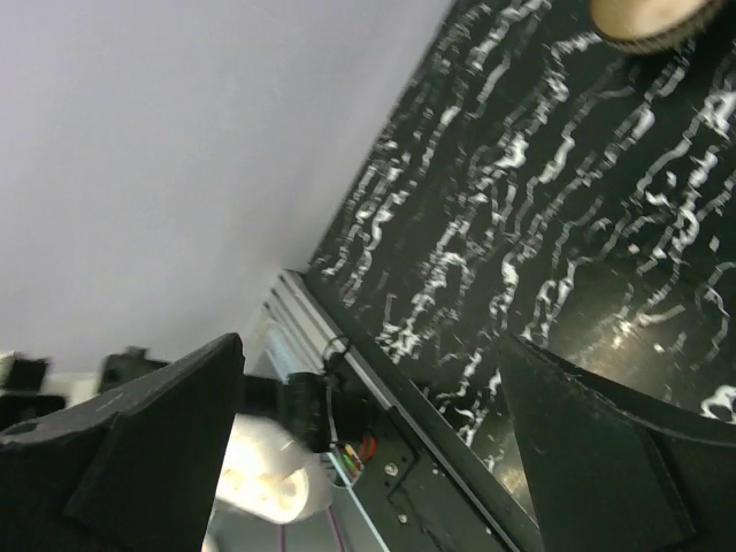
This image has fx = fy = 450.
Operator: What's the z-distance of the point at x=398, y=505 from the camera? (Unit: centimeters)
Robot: About 52.2 centimeters
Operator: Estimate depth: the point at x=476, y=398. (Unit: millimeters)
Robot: About 485 millimeters
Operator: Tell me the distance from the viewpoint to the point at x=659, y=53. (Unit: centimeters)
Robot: About 42.3 centimeters
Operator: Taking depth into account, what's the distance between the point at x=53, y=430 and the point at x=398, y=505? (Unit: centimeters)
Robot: About 51.6 centimeters
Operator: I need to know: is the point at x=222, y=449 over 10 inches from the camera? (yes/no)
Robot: No
